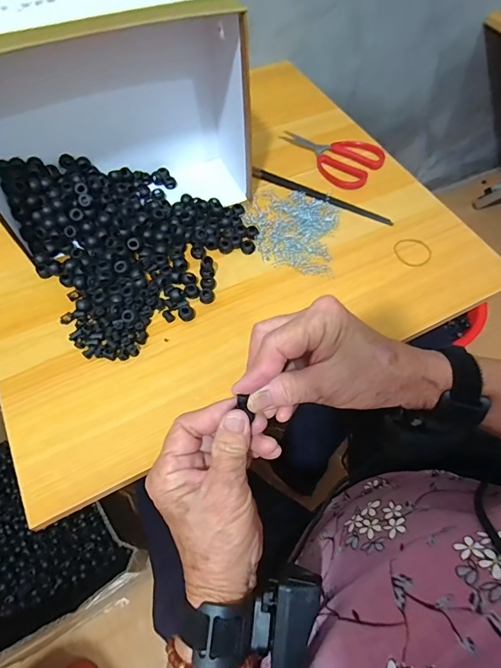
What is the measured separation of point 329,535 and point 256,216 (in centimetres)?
39.8

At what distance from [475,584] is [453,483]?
0.137 metres

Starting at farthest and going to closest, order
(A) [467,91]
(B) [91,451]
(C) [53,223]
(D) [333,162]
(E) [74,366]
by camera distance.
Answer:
(A) [467,91]
(D) [333,162]
(C) [53,223]
(E) [74,366]
(B) [91,451]

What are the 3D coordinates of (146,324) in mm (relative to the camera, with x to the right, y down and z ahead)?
(-115, -10, 450)

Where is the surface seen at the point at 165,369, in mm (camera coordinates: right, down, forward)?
(-90, 38, 426)

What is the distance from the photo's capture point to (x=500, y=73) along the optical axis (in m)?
1.080

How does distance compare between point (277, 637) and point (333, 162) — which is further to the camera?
point (333, 162)

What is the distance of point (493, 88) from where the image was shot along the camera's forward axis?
3.719ft

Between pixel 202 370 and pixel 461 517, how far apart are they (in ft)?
0.883

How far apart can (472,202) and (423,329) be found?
111.6 cm

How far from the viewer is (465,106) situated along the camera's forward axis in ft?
3.662

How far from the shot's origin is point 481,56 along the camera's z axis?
0.995 metres

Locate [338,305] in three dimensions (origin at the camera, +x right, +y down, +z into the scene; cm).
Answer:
(6.1, -1.9, 27.1)

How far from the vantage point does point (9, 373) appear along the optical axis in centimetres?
42.4

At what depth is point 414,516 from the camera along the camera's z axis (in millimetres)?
298

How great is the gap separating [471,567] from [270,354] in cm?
18.1

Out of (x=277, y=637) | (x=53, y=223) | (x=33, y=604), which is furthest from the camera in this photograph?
(x=33, y=604)

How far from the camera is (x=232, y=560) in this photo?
9.83 inches

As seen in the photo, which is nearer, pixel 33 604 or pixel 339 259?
pixel 339 259

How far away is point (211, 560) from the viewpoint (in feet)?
0.817

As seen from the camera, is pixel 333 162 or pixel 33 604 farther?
pixel 33 604

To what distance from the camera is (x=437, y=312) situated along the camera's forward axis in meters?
0.463

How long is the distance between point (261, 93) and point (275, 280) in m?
0.427
